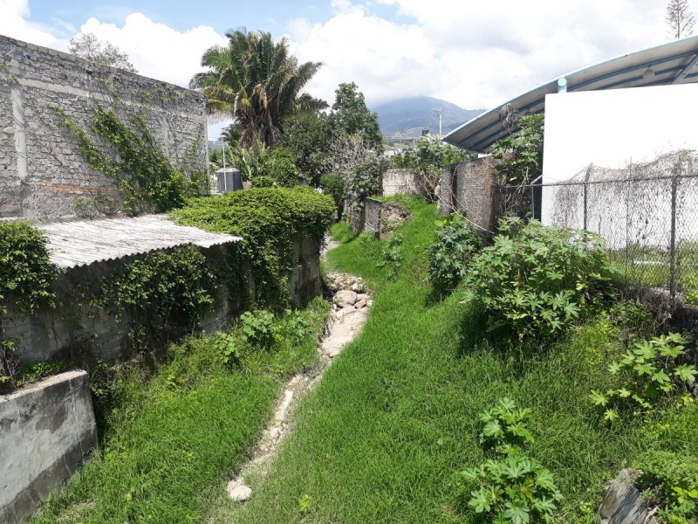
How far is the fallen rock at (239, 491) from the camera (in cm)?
522.3
